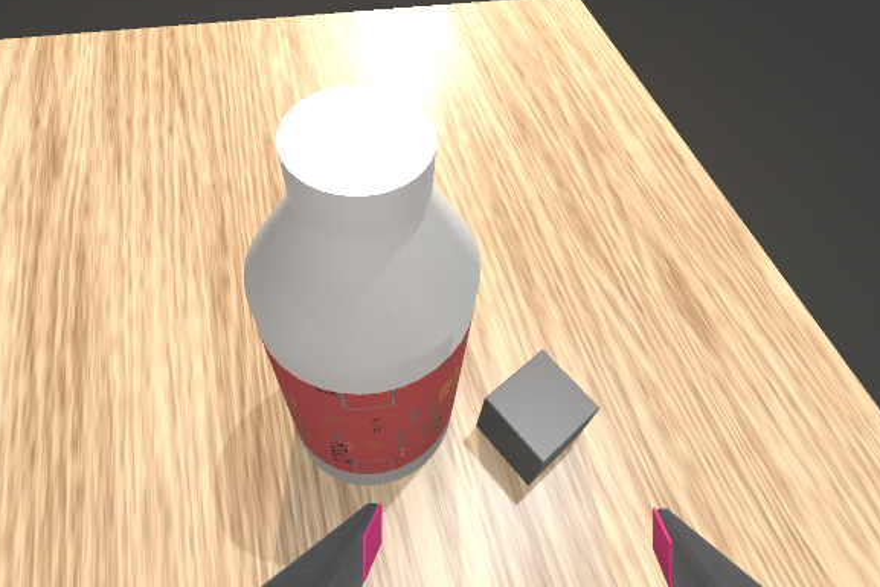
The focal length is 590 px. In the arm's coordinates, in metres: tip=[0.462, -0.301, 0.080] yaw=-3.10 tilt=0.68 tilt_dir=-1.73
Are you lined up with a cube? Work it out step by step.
Cube: pixel (536, 415)
Spot straight below the gripper: (481, 570)
Offset right in the image ≈ 0.014 m
Offset up in the image ≈ 0.043 m
Image right, in the arm's axes = (cos(yaw), sin(yaw)) = (cos(-3.10), sin(-3.10)) = (-0.999, -0.042)
Image up, in the arm's axes = (-sin(yaw), cos(yaw)) = (0.042, -0.999)
Move = offset right × image right + offset up × image up = 0.014 × (-0.999, -0.042) + 0.043 × (0.042, -0.999) = (-0.012, -0.044) m
New position = tip + move = (0.462, -0.301) + (-0.012, -0.044) = (0.450, -0.345) m
Length of the move = √((-0.012)² + (-0.044)²) = 0.046 m
Lined up (within 0.02 m)? 0.046 ≥ 0.02, so no
